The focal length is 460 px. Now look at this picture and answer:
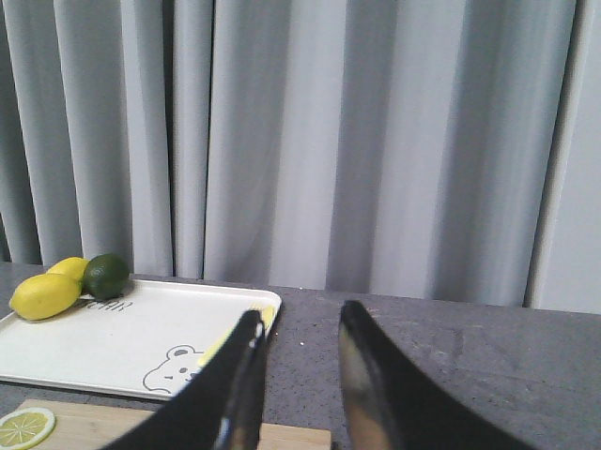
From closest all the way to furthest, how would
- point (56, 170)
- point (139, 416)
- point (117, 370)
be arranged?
1. point (139, 416)
2. point (117, 370)
3. point (56, 170)

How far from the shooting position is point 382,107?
73.1 centimetres

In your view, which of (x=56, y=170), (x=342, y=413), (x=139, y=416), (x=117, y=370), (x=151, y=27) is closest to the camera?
(x=139, y=416)

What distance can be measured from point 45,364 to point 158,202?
0.306 metres

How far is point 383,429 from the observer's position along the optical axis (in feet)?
0.224

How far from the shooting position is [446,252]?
76.1 cm

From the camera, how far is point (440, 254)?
29.86 inches

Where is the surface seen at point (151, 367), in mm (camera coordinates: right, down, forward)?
(-179, 187, 569)

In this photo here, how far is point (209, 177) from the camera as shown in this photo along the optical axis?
0.768m

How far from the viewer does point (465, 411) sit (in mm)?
69

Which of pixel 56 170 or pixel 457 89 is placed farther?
pixel 56 170

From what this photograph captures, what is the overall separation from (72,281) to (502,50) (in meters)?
0.717

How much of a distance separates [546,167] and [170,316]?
600mm

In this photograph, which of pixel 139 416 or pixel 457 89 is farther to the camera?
pixel 457 89

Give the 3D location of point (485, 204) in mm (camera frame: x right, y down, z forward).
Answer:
(301, -15, 744)

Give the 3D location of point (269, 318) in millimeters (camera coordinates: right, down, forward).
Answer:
(-41, 153, 679)

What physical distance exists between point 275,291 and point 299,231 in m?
0.111

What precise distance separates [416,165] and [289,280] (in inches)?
11.93

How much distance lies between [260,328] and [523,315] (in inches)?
28.50

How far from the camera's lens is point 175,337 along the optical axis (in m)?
0.633

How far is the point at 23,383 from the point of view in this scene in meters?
0.539

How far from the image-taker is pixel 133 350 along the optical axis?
0.603m
